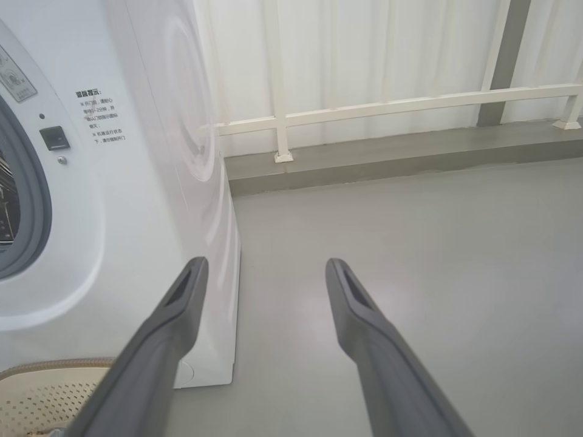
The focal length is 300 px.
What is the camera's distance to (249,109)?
1.215 meters

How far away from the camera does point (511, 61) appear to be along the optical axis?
1.218 meters

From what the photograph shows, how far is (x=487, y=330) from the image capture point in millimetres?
593

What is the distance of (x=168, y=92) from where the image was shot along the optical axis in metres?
0.347

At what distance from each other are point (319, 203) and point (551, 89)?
99.1 cm

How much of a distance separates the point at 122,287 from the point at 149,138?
19.8cm

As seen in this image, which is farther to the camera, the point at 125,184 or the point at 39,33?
the point at 125,184

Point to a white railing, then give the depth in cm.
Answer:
[417, 103], 120.2 cm

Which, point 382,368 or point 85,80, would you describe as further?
point 85,80

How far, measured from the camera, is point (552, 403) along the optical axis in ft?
1.541

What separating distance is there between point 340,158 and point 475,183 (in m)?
0.471

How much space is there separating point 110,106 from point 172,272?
0.192 metres

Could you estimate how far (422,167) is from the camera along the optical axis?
3.891 ft

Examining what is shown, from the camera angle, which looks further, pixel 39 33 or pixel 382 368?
pixel 39 33

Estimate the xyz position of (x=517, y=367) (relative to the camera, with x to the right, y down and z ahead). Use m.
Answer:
(0.389, 0.257, 0.526)

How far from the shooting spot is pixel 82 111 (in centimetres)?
25.0

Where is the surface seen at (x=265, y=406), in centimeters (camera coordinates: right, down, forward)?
(-4.4, 32.2, 48.2)

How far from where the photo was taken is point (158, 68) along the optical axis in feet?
1.054
